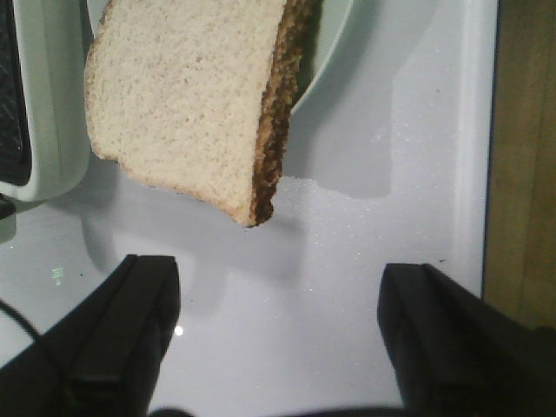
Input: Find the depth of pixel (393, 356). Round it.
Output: ~0.10 meters.
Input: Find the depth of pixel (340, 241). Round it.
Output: ~0.19 meters.
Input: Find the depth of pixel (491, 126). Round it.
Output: ~0.15 meters.
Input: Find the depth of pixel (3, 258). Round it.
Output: ~0.49 meters.
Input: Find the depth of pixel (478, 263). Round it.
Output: ~0.16 meters.
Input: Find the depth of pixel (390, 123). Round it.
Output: ~0.17 meters.
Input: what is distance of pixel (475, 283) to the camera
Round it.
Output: ~0.16 meters.
